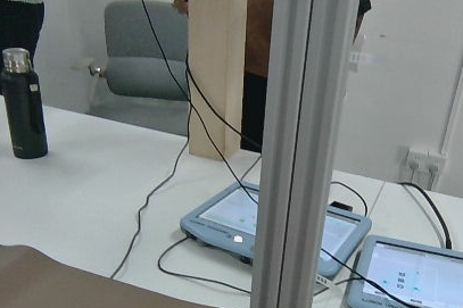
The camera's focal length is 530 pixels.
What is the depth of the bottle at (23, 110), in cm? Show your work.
Physical size ~ 23.0 cm
Endpoints: (15, 48), (30, 159)
Size in pixels = sqrt((30 - 15)**2 + (159 - 48)**2) = 112 px
Depth = focal length * physical size / size in pixels = 530 * 23.0 / 112 = 108.8 cm
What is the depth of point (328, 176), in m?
0.472
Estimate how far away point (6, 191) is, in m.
1.018
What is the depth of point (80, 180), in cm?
109.1
